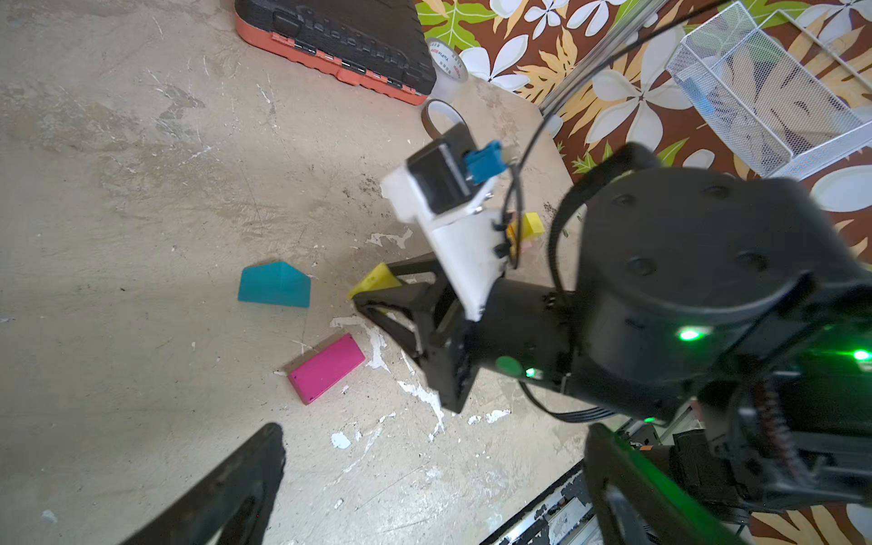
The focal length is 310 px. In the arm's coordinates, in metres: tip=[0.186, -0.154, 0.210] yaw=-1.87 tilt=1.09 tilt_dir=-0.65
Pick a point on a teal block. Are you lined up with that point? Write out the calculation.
Teal block: at (270, 284)
Where the gripper would land if it went straight down: (291, 454)
Offset right in the picture ≈ -0.046 m
Offset up in the picture ≈ 0.121 m
Picture right, in the arm's axes = (cos(yaw), sin(yaw)) = (cos(-1.87), sin(-1.87)) = (-0.295, -0.956)
Picture up, in the arm's axes = (-sin(yaw), cos(yaw)) = (0.956, -0.295)
Move = offset right × picture right + offset up × picture up = -0.046 × (-0.295, -0.956) + 0.121 × (0.956, -0.295) = (0.129, 0.008) m
New position = tip + move = (0.186, -0.154) + (0.129, 0.008) = (0.315, -0.146) m
Distance to move = √(0.129² + 0.008²) = 0.129 m
Lined up (within 0.02 m)? 0.129 ≥ 0.02, so no
